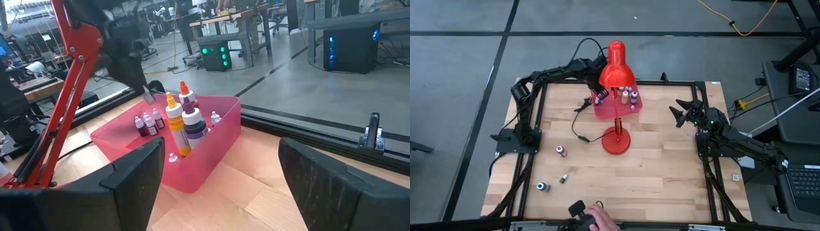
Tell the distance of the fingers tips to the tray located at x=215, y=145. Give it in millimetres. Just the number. 211
